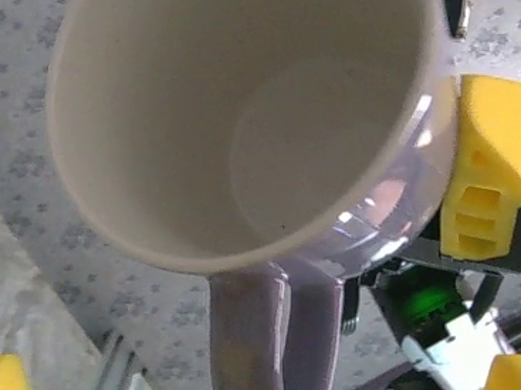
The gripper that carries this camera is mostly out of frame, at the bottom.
### Which way and how far, horizontally and vertically, to line the fingers up with the mug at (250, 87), in cm?
Left: 0.1 centimeters, up: 2.4 centimeters

### Need depth of the mug from the camera. Measure in cm.
16.8 centimeters

